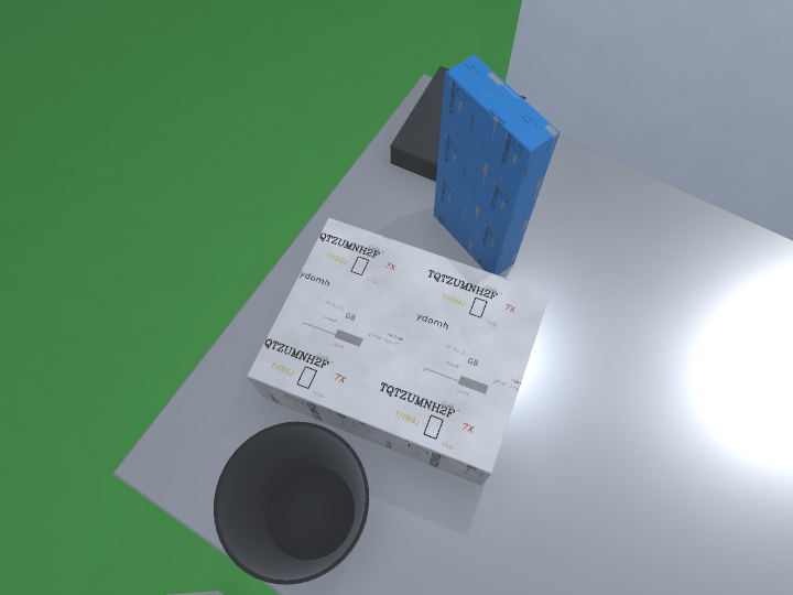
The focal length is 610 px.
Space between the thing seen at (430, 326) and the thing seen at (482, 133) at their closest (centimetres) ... 3.0 centimetres
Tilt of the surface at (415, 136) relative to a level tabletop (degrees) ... 0°
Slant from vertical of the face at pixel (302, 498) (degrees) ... 90°
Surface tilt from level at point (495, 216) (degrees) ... 90°
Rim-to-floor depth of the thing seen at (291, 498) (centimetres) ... 9.5 centimetres
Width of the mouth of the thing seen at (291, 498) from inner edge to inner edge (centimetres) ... 10.6 centimetres
